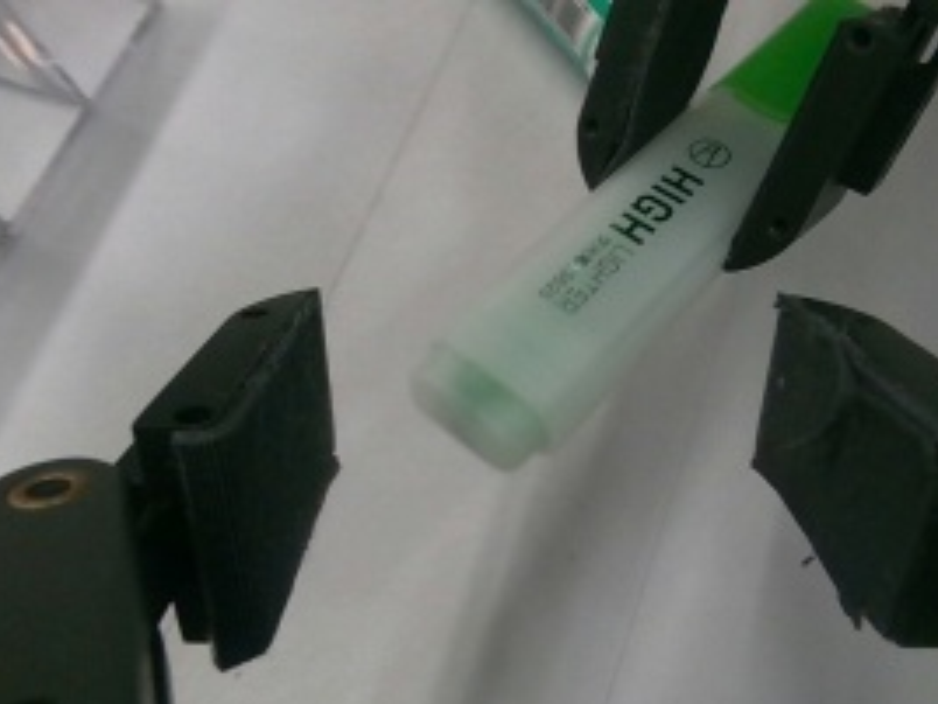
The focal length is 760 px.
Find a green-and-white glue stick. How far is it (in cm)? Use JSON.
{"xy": [516, 376], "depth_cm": 10.7}
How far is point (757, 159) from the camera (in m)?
0.129
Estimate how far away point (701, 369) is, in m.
0.172
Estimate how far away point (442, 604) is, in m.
0.160
